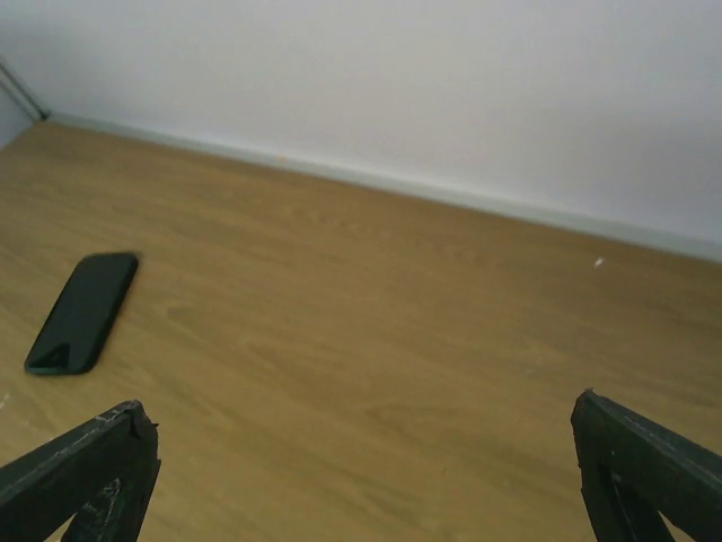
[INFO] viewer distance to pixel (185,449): 37.4 cm
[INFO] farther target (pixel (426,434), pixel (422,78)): pixel (422,78)
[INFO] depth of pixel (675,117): 34.1 cm
